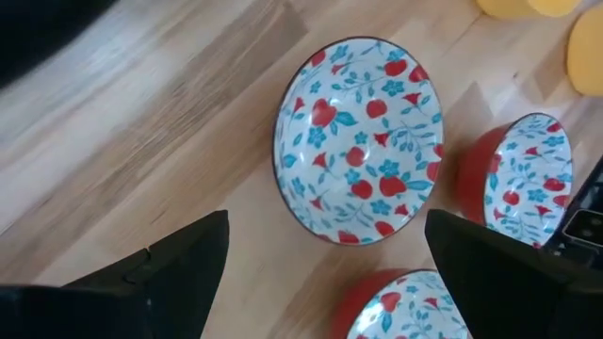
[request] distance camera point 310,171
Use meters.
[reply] That's 0.213 m.
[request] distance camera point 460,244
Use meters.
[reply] That's 0.088 m.
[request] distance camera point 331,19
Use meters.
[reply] That's 0.216 m.
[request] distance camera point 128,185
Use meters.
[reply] That's 0.178 m.
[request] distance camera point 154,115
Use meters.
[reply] That's 0.179 m.
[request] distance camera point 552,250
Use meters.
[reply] That's 0.366 m.
